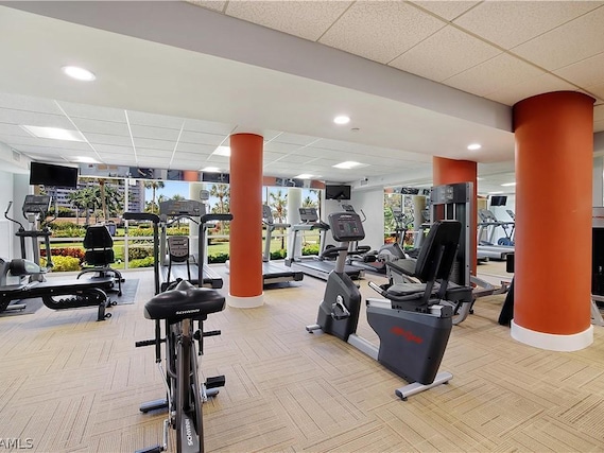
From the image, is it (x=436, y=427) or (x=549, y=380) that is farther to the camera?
(x=549, y=380)

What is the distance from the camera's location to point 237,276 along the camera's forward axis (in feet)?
15.5

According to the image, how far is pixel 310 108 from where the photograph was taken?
3.13 meters

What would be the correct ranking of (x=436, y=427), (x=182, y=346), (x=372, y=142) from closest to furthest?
(x=182, y=346) → (x=436, y=427) → (x=372, y=142)

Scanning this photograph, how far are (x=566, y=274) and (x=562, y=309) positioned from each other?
0.36 m

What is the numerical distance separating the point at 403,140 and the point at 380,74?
170 centimetres

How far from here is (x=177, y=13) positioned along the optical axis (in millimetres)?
2010

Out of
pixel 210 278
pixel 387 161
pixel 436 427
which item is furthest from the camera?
pixel 387 161

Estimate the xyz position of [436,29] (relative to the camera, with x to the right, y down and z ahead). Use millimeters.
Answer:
(957, -1404, 2218)

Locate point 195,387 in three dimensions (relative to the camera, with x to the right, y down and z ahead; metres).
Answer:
(-0.56, 0.84, 1.61)

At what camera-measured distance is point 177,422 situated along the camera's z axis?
1.49m

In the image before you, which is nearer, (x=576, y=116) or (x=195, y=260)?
(x=576, y=116)

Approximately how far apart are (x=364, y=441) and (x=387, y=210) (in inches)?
430

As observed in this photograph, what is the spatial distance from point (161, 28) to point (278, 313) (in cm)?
357

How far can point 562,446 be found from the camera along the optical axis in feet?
6.11

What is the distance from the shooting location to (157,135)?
16.4ft

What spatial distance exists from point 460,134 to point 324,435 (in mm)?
3675

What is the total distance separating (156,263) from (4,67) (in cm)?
180

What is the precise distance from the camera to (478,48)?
96.8 inches

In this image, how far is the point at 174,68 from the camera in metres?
2.31

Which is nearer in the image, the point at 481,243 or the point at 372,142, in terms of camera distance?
the point at 372,142

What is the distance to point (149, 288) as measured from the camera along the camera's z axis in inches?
239

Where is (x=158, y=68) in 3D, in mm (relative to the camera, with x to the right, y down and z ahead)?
(-1076, -1187, 2307)
